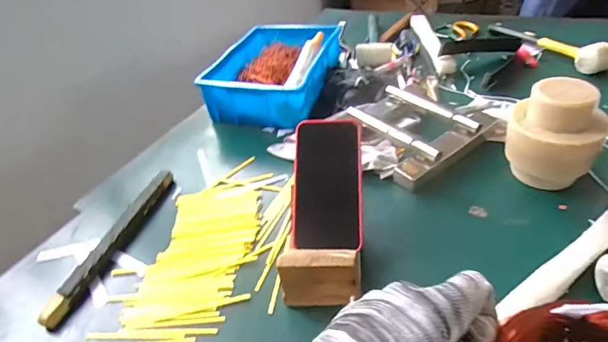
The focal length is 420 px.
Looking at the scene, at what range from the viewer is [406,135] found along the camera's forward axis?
2.018ft

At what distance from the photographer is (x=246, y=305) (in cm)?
46.7

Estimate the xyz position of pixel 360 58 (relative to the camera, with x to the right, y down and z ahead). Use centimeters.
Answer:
(12.2, -24.0, 89.8)

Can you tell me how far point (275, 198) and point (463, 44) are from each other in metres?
0.674

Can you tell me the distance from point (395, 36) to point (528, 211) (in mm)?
609

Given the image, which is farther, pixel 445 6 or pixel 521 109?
pixel 445 6

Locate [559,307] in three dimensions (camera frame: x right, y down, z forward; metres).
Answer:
(0.145, 0.078, 0.234)

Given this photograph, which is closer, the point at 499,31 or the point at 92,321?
the point at 92,321

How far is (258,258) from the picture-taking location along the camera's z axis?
0.517m

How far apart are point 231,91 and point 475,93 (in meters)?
0.435

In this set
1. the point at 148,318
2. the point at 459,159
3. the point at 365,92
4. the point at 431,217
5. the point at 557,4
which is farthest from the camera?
the point at 557,4

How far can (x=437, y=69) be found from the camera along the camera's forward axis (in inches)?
33.03

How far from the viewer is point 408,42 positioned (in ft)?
3.144

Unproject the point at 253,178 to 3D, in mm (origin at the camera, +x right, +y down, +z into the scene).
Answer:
(-77, 12, 646)

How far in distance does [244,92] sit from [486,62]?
0.502 metres

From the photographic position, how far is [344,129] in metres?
0.524

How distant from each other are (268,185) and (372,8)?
1.410 metres

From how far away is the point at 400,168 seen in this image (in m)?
0.588

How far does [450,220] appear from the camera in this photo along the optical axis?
1.724 ft

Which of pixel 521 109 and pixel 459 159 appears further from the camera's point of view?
pixel 459 159

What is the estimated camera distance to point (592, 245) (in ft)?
1.460

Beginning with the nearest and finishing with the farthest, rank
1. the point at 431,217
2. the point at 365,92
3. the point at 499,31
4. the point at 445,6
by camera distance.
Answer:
the point at 431,217, the point at 365,92, the point at 499,31, the point at 445,6

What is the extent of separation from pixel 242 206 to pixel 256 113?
0.216 meters
